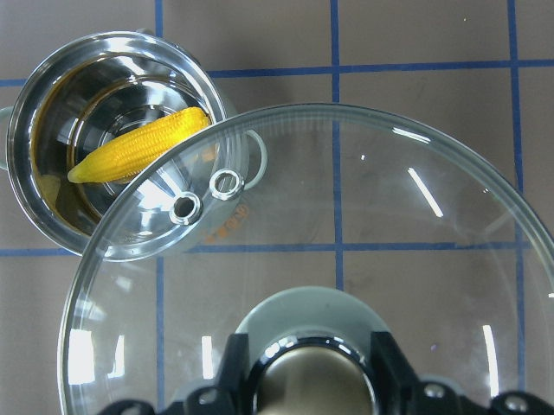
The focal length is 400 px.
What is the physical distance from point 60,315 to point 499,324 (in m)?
0.568

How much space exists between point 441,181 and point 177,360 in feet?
0.578

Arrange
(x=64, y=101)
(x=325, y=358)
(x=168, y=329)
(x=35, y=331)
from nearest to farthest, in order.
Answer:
(x=325, y=358) < (x=168, y=329) < (x=64, y=101) < (x=35, y=331)

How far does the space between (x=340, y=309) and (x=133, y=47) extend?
15.07 inches

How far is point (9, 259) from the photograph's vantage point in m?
0.550

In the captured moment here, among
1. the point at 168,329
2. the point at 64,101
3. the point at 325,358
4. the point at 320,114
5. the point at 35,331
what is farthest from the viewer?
the point at 35,331

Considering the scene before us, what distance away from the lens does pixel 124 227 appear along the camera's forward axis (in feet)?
0.682

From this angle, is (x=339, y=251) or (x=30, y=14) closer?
(x=339, y=251)

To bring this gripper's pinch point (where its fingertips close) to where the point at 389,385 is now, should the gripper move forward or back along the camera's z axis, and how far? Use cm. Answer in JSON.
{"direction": "back", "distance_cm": 3.2}

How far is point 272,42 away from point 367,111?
0.386 metres

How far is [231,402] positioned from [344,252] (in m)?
0.422

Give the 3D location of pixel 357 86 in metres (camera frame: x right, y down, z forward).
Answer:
(0.099, -0.158, 0.530)

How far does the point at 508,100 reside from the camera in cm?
52.0

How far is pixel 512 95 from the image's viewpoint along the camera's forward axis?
1.706ft

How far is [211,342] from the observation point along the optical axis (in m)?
0.252

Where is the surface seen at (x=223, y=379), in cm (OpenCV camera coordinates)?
(-1.8, 5.3, 12.2)

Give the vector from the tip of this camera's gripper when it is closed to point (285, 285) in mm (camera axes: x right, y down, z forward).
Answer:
(-7, 45, 360)

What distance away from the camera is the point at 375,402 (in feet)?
0.420

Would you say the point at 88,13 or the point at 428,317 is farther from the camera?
the point at 88,13

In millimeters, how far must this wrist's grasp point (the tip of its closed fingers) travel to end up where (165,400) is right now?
107

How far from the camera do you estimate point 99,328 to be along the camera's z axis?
0.205 m

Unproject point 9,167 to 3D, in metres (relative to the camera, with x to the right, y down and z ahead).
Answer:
(-0.284, -0.039, 0.415)

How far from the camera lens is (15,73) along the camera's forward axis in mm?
555

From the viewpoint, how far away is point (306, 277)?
51.6 cm

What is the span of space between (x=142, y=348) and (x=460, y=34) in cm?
53.1

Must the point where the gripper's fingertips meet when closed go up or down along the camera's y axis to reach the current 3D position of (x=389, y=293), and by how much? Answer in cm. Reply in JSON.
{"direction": "down", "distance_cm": 5.3}

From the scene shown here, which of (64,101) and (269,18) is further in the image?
(269,18)
